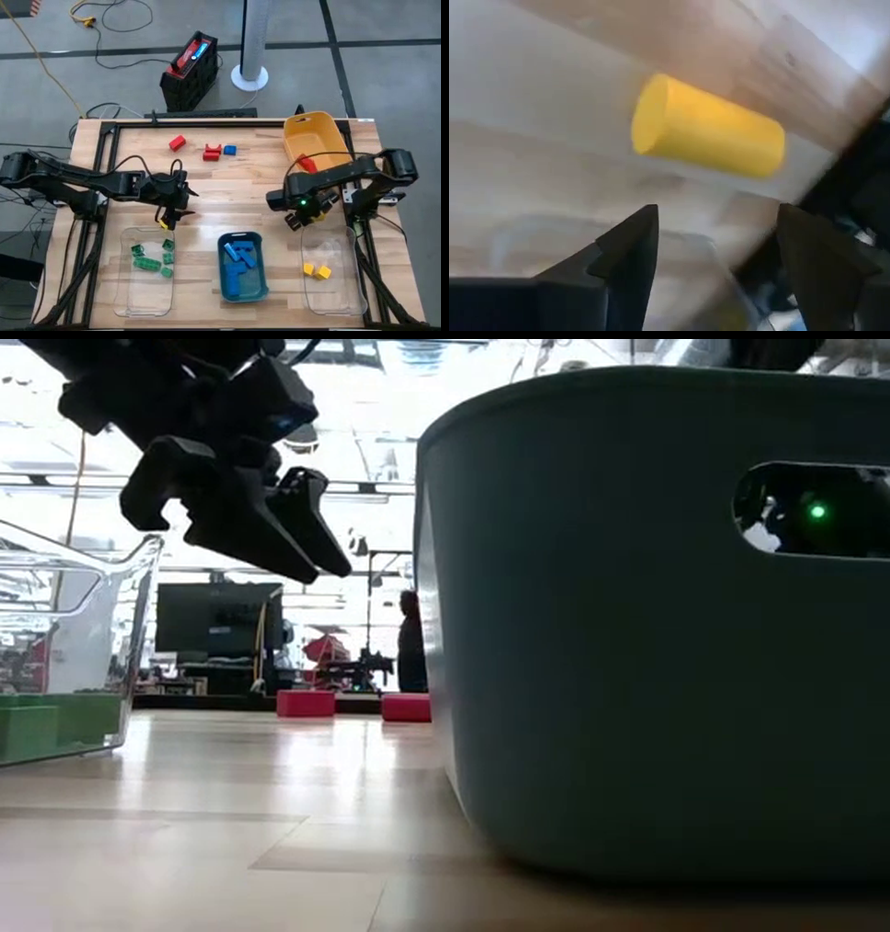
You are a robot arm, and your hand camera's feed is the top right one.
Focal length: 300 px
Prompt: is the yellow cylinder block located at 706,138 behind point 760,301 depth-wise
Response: no

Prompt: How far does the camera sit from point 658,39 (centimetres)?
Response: Its depth is about 11 cm.

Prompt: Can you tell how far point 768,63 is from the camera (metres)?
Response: Roughly 0.13 m.

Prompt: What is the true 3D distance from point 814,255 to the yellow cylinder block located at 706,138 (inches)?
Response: Roughly 2 in.

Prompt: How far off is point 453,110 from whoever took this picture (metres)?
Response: Around 0.11 m.

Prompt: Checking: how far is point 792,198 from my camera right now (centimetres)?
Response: The camera is 21 cm from point 792,198.

